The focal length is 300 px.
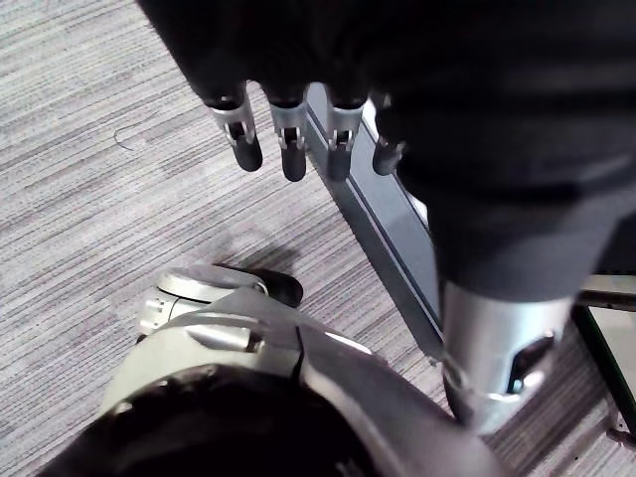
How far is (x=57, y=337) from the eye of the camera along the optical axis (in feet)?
1.619

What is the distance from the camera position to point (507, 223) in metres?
0.061

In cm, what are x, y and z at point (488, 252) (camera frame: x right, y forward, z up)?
(3.6, 6.6, -0.1)

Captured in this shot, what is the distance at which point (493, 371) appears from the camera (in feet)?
0.275

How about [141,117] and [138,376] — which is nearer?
[138,376]

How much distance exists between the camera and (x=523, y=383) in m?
0.085

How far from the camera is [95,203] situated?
0.519 m

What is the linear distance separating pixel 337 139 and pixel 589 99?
0.420ft

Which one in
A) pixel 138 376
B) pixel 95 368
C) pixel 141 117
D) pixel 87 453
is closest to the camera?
pixel 87 453

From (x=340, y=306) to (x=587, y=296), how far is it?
480 mm

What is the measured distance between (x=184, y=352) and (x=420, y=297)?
0.406 metres

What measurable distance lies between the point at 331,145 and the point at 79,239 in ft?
1.775

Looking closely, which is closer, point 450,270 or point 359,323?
point 450,270

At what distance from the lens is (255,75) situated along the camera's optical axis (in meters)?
0.091

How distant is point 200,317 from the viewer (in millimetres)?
166

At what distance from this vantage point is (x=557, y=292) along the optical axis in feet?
0.227

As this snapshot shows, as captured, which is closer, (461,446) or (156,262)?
(461,446)

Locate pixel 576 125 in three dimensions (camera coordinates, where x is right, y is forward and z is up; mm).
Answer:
(41, 49, 20)

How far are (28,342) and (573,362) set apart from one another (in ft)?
3.480

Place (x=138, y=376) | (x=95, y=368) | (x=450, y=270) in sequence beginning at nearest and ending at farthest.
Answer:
(x=450, y=270) < (x=138, y=376) < (x=95, y=368)

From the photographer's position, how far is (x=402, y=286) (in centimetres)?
51.2

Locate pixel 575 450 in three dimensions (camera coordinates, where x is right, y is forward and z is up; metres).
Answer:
(0.551, 0.661, -0.450)

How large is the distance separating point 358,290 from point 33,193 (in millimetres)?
589
